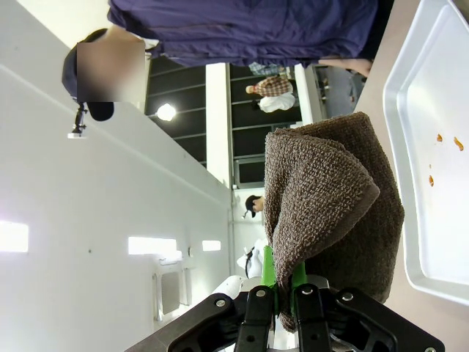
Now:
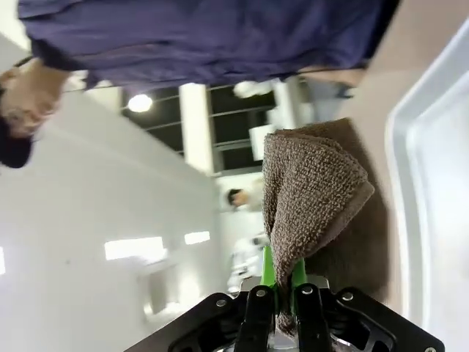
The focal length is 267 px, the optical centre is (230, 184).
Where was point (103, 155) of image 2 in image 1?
[132, 153]
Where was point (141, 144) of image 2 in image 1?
[166, 148]
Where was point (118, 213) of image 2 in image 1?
[141, 210]
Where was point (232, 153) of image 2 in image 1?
[251, 167]
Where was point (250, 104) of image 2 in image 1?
[271, 120]
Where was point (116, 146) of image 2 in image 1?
[144, 147]
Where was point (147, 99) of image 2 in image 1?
[175, 109]
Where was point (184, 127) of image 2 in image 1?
[207, 139]
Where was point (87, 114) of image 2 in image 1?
[120, 113]
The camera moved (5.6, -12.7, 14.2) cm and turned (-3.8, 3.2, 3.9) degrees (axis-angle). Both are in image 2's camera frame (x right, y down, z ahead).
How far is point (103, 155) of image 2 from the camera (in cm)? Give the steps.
Match in image 1: (132, 153)
Lens distortion: too large to triangulate
Depth ≈ 245.4 cm
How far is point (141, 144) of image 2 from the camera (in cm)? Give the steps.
Match in image 1: (166, 148)
Lens distortion: too large to triangulate
Depth ≈ 328.1 cm
